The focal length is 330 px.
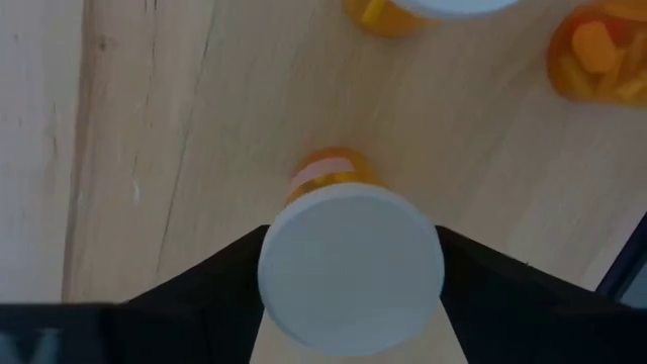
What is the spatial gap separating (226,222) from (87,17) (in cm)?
12.2

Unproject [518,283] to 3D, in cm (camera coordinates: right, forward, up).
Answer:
(3.9, 6.7, -2.0)

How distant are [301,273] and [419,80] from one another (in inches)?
3.72

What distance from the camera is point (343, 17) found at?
0.123m

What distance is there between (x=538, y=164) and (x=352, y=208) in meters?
0.120

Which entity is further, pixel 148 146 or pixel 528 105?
pixel 148 146

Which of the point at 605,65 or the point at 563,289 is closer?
the point at 563,289

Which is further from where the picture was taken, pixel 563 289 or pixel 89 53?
pixel 89 53

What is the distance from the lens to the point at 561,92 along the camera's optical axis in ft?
0.434

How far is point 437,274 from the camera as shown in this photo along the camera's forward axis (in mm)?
79

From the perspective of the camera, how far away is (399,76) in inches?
5.17

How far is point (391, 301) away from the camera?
0.262ft

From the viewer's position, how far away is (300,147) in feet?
0.451

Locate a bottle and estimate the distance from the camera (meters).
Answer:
(351, 265), 0.077 meters

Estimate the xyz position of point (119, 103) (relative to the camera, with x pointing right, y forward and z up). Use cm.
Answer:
(-10.9, 17.0, 4.3)

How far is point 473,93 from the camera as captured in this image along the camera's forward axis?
0.136m

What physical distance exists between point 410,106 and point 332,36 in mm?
42

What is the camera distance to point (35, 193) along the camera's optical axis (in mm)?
183
